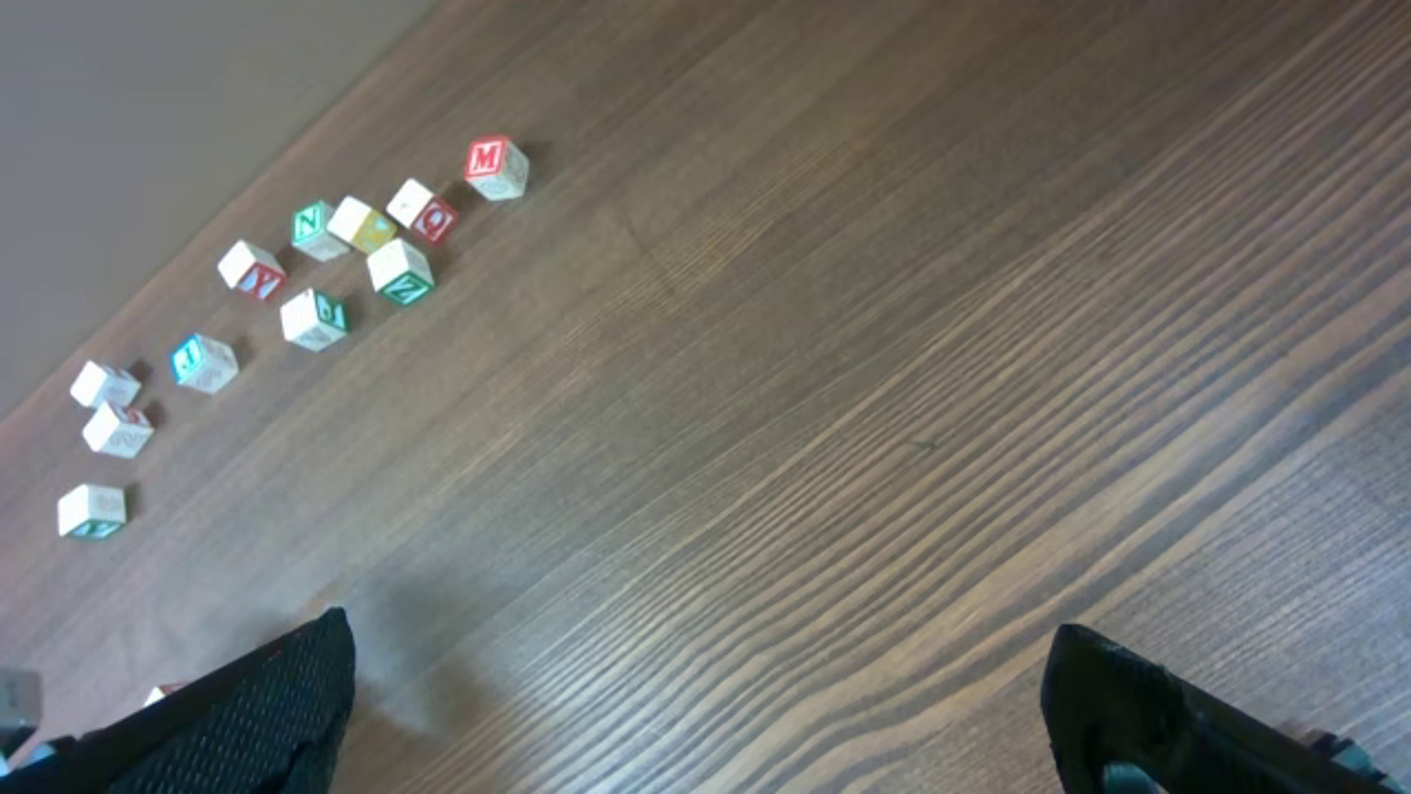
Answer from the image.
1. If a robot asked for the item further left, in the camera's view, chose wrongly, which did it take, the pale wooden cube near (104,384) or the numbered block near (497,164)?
The numbered block
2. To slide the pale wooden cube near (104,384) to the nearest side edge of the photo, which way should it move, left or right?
Left
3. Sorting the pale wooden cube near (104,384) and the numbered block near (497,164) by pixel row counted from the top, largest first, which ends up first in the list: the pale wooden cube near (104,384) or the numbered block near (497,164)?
The pale wooden cube
